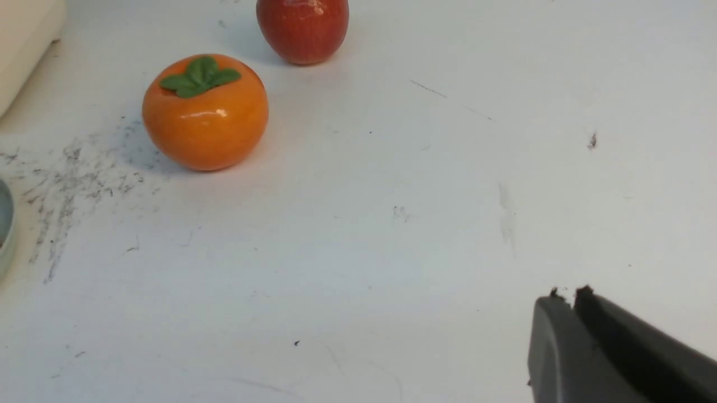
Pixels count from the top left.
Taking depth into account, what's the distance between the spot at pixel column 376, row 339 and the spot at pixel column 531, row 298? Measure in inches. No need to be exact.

3 inches

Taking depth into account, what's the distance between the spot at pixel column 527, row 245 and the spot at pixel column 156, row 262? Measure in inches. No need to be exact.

8 inches

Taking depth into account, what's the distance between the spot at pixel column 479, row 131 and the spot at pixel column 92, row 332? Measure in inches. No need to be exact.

11 inches

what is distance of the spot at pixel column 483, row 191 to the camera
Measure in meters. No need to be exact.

The camera is 0.33 meters from the spot at pixel column 483, row 191.

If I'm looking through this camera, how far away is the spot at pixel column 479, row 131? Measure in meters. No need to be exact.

The camera is 0.38 meters from the spot at pixel column 479, row 131.

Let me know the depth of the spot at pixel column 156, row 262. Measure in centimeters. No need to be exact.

Somewhere near 30 centimeters.

